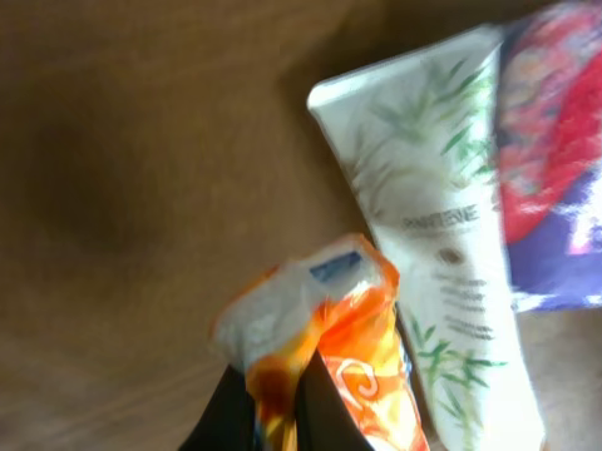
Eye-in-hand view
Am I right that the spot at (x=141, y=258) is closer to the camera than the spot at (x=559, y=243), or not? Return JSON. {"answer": false}
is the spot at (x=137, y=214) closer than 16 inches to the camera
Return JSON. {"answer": true}
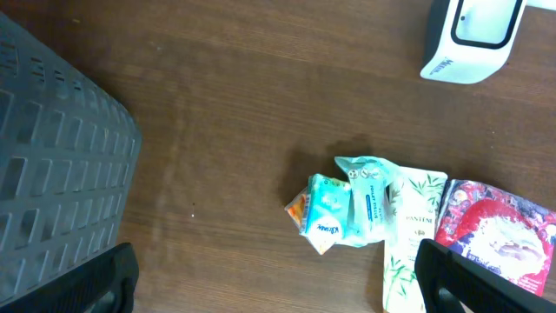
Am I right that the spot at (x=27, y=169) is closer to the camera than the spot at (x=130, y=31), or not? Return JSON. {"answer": true}
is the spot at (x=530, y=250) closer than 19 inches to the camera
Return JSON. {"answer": true}
